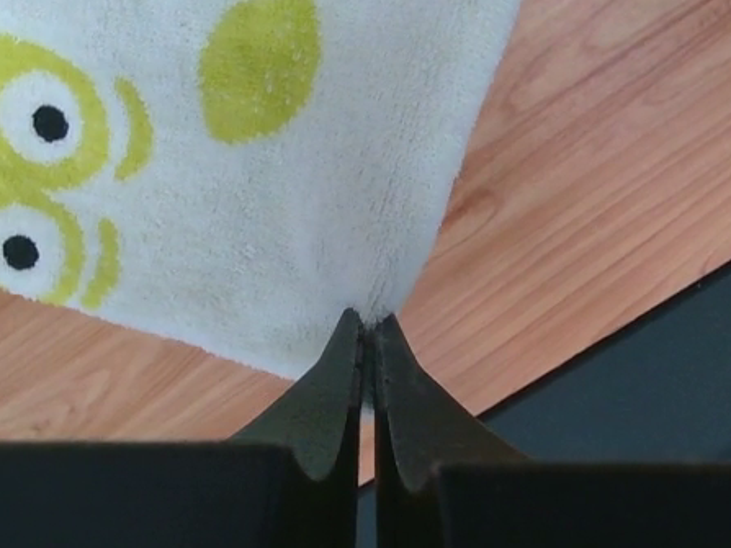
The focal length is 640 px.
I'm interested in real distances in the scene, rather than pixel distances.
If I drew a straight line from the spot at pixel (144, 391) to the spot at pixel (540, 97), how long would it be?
14.8cm
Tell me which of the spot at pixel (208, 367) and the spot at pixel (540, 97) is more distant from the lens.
the spot at pixel (208, 367)
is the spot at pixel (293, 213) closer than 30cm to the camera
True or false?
true
